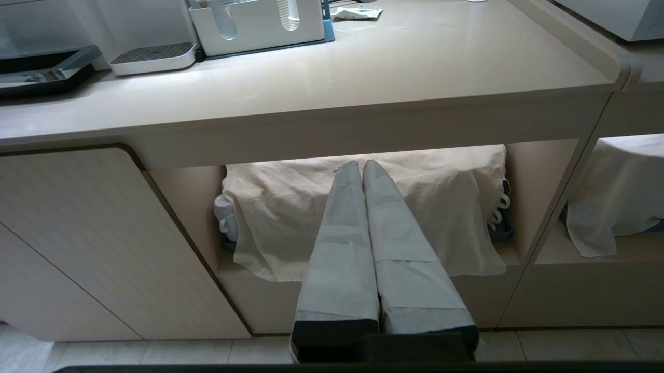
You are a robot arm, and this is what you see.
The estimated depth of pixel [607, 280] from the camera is 90.2 cm.
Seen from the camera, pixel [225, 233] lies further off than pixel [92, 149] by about 33.6 cm.
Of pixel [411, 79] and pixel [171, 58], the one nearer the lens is pixel [411, 79].
